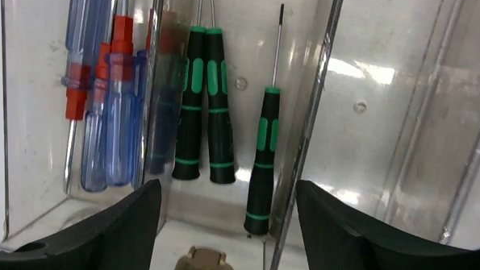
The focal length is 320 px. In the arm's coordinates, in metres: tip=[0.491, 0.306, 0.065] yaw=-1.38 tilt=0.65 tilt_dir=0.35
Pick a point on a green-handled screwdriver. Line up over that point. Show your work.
Green-handled screwdriver: pixel (262, 176)
Going straight down, the gripper lands at: (240, 151)
Gap right in the picture ≈ 0.015 m
Gap up in the picture ≈ -0.013 m
Picture right, in the arm's axes = (cos(yaw), sin(yaw)) = (cos(-1.38), sin(-1.38)) = (0.190, -0.982)
Picture up, in the arm's axes = (-sin(yaw), cos(yaw)) = (0.982, 0.190)
Move = gap right · picture right + gap up · picture up = 0.015 · (0.190, -0.982) + (-0.013) · (0.982, 0.190) = (-0.010, -0.017) m
Target = tip + move = (0.491, 0.306) + (-0.010, -0.017) = (0.481, 0.289) m
Length of the move = √((-0.010)² + (-0.017)²) = 0.01972 m
Lined up before moving (within 0.02 m)? 0.01972 < 0.02, so yes
